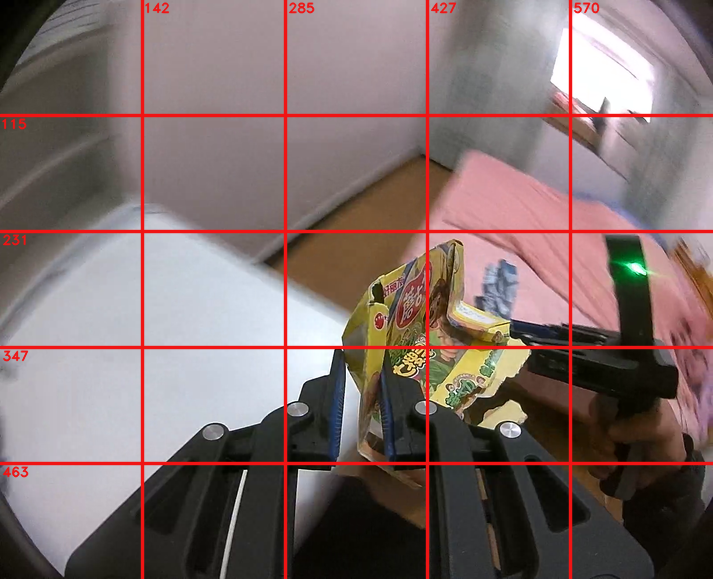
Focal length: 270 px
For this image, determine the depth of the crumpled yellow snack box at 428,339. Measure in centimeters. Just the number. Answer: 16.2
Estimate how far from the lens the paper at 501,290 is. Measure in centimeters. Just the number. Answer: 26.9
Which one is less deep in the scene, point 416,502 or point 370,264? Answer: point 416,502
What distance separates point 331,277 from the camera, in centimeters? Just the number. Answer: 120.3
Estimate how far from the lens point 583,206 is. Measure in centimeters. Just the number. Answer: 159.2
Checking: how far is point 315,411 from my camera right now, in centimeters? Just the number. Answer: 7.9
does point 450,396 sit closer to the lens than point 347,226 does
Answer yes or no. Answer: yes
